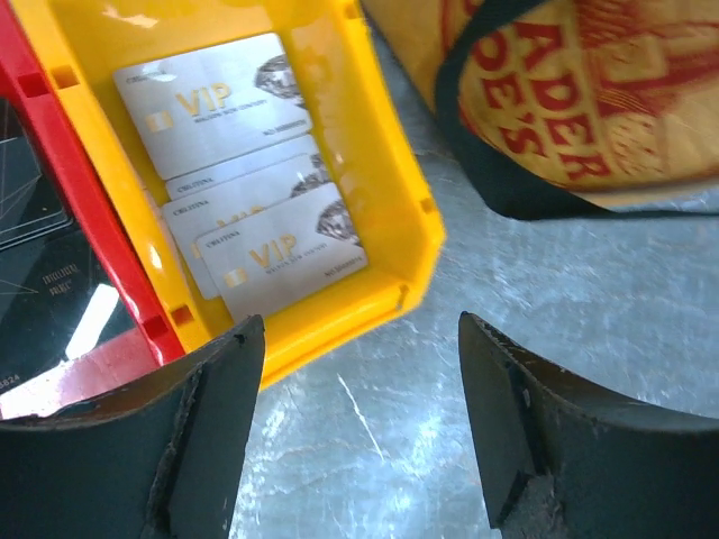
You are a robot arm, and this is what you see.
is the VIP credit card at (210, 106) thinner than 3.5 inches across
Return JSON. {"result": true}
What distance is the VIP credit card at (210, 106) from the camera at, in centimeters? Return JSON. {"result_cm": 22.5}
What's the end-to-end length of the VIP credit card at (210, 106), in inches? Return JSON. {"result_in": 3.4}
